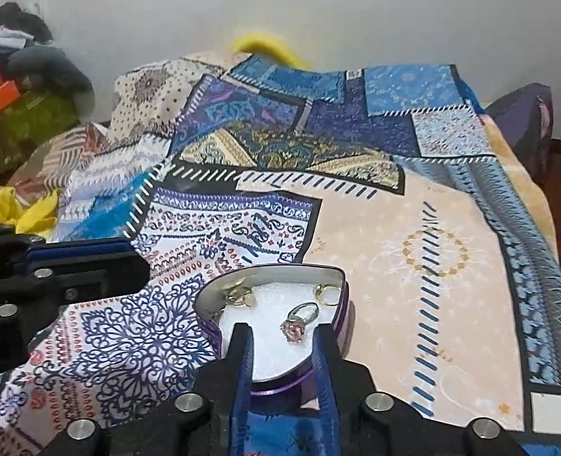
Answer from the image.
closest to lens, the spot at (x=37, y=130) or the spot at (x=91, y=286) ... spot at (x=91, y=286)
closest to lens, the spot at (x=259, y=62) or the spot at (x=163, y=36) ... spot at (x=259, y=62)
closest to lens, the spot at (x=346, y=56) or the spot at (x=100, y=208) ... spot at (x=100, y=208)
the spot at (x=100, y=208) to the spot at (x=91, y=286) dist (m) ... 0.26
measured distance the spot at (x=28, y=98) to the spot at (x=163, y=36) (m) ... 0.70
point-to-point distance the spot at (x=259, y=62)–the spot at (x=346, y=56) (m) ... 0.63
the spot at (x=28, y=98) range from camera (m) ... 1.25
